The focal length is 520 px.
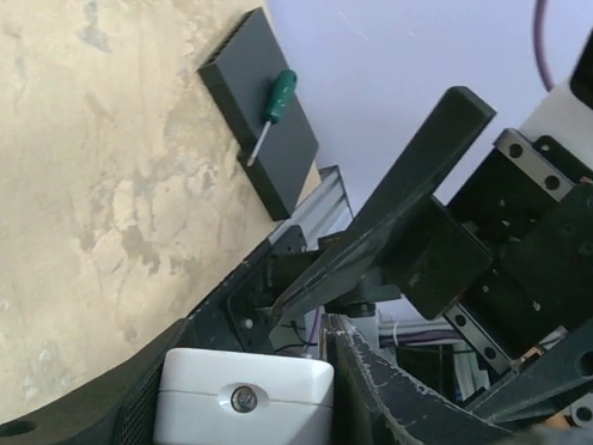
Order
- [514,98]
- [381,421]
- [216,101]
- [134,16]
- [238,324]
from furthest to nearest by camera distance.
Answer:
[514,98]
[216,101]
[238,324]
[134,16]
[381,421]

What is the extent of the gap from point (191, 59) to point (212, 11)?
0.09m

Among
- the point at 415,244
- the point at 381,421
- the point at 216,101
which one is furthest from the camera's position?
the point at 216,101

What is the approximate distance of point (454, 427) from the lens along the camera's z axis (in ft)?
0.24

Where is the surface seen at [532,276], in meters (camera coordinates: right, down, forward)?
(0.098, 0.023, 0.212)

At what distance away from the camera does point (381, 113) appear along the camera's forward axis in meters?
0.77

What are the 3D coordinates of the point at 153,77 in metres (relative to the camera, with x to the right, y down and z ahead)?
(-0.132, -0.134, 0.476)

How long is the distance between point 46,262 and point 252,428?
297 millimetres

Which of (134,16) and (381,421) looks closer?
(381,421)

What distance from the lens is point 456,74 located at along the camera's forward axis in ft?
2.33

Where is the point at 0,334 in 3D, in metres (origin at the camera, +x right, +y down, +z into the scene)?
(-0.181, 0.068, 0.308)

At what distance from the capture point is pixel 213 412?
0.317ft

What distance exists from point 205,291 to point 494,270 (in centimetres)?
32.2

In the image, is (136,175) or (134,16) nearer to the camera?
(136,175)

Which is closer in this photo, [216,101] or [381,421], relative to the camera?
[381,421]

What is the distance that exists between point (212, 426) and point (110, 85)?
1.275 feet

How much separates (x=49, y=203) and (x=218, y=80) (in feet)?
0.81

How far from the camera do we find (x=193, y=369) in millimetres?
99

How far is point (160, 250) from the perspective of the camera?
44.7 cm

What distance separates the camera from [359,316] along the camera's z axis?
50.8cm

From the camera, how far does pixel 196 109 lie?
52.7 cm

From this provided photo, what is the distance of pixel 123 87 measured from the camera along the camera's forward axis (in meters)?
0.44

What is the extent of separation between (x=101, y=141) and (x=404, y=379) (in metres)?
0.37
